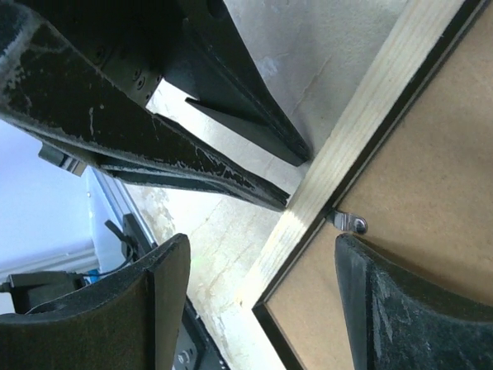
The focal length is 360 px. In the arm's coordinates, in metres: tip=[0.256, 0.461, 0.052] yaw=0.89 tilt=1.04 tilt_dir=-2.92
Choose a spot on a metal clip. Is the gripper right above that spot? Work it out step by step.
Metal clip: at (348, 222)
Spot straight below the gripper: (299, 229)
Error right in the picture ≈ 0.021 m
Error up in the picture ≈ 0.008 m
Picture right, in the arm's axes = (cos(yaw), sin(yaw)) = (cos(0.89), sin(0.89)) = (0.629, 0.777)
Picture up, in the arm's axes = (-sin(yaw), cos(yaw)) = (-0.777, 0.629)
Move = error right × picture right + error up × picture up = 0.021 × (0.629, 0.777) + 0.008 × (-0.777, 0.629) = (0.007, 0.021) m
Target = tip + move = (0.256, 0.461) + (0.007, 0.021) = (0.263, 0.482) m
Distance to move = √(0.007² + 0.021²) = 0.022 m
Lined up (within 0.02 m)? 0.022 ≥ 0.02, so no
